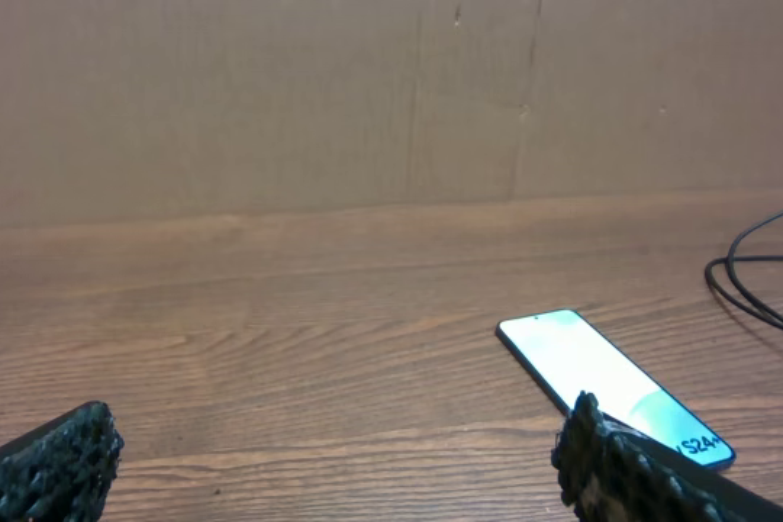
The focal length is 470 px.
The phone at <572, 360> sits 0.310m from the gripper's fingertips.
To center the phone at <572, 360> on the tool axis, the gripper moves 0.169m to the right and 0.149m down.
